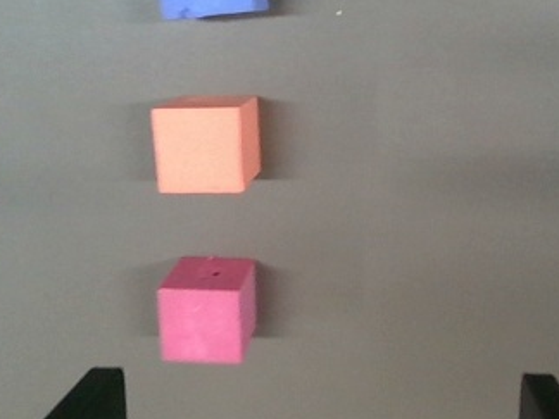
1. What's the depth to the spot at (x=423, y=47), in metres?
It's roughly 0.480 metres from the lens.
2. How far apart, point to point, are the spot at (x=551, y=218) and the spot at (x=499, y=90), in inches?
I get 4.4 inches.
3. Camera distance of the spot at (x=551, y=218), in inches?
It's roughly 19.9 inches from the lens.
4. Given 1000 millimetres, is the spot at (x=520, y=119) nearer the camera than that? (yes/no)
yes
